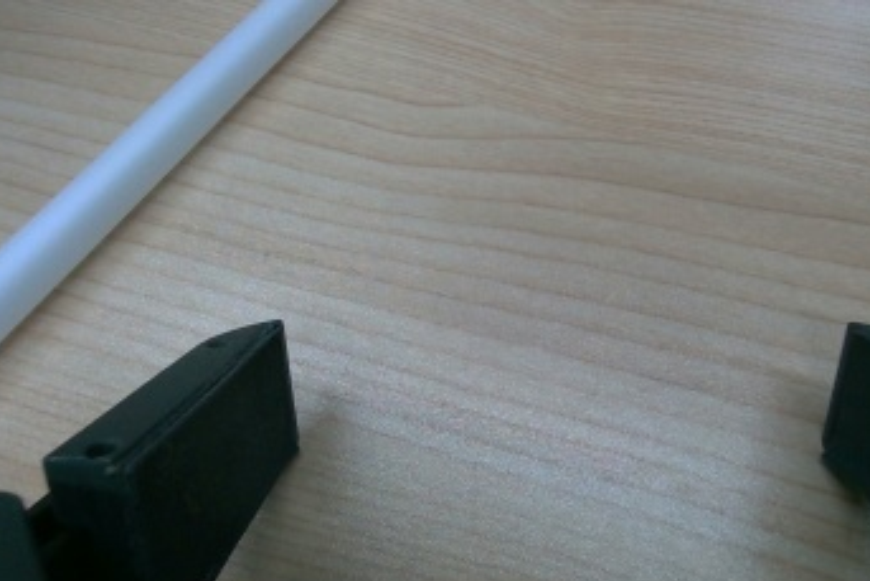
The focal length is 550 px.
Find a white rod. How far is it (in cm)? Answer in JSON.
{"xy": [29, 265], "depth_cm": 10.8}
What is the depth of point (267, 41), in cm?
13.7
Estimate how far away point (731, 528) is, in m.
0.094
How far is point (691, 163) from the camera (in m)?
0.128
